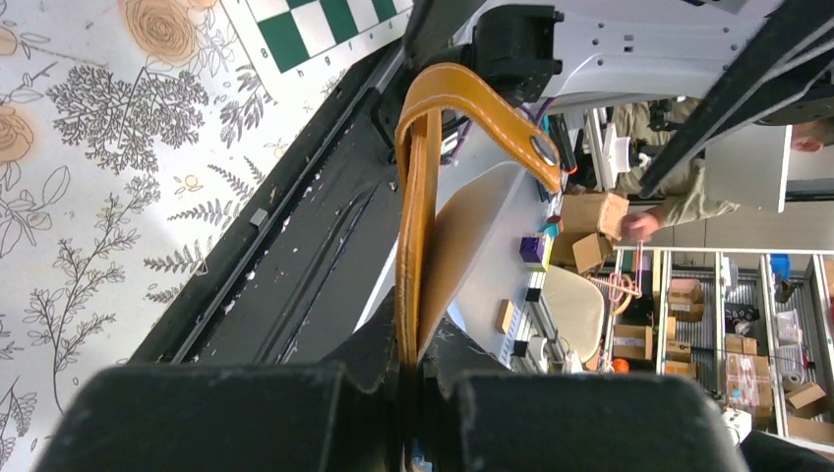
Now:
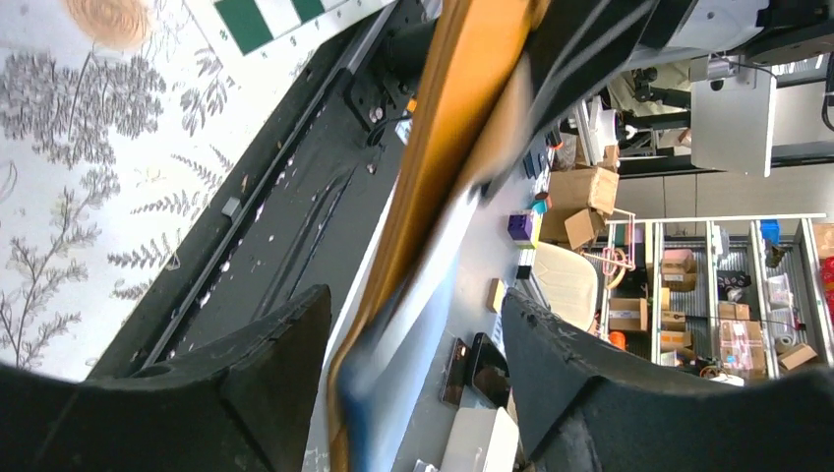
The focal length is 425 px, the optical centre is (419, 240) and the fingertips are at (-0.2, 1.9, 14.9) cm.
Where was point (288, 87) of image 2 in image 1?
[320, 103]
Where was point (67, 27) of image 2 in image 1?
[125, 41]
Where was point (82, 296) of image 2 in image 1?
[118, 297]
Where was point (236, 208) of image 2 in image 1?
[263, 219]
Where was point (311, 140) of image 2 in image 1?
[338, 156]
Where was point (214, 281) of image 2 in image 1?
[240, 289]
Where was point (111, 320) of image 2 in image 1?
[142, 321]
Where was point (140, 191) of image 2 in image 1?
[178, 198]
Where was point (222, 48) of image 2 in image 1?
[262, 65]
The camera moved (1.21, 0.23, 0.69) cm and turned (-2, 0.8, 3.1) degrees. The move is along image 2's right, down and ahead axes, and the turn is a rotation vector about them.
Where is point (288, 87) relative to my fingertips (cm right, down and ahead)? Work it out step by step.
Match in image 1: (320, 103)
Lens distortion: small
With the camera's turn undone = (320, 103) rotated by (2, -0.8, -3.1) degrees = (305, 92)
Shift in x = 305 - 288 = 17 px
Pixels from centre = 305 - 419 = -114 px
Depth = (focal length * move right - pixels from centre * move ahead) / shift = (425 * 1.21 - (-114) * 0.69) / 17 = (514.25 - (-78.66)) / 17 = 592.91 / 17 = 34.9 cm
Right of the camera = (x - centre x) * depth / focal length = (288 - 419) * 34.9 / 425 = -10.8 cm
Down from the camera = (y - centre y) * depth / focal length = (87 - 240) * 34.9 / 425 = -12.6 cm
Offset = (right, down, depth) - fingertips = (-10.8, -12.6, 34.9) - (-0.2, 1.9, 14.9) = (-10.6, -14.5, 20.0) cm
Would the fingertips close on that exact spot? no
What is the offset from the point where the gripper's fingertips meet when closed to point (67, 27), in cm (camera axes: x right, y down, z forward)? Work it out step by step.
Match in image 1: (125, 41)
Lens distortion: small
With the camera's turn undone = (125, 41) rotated by (2, -0.8, -3.1) degrees = (100, 37)
Shift in x = 100 - 67 = 33 px
Pixels from centre = 100 - 419 = -319 px
Depth = (focal length * move right - pixels from centre * move ahead) / shift = (425 * 1.21 - (-319) * 0.69) / 33 = (514.25 - (-220.11)) / 33 = 734.36 / 33 = 22.3 cm
Right of the camera ≈ -18.7 cm
Down from the camera ≈ -11.4 cm
Offset = (right, down, depth) - fingertips = (-18.7, -11.4, 22.3) - (-0.2, 1.9, 14.9) = (-18.5, -13.3, 7.4) cm
Would the fingertips close on that exact spot? no
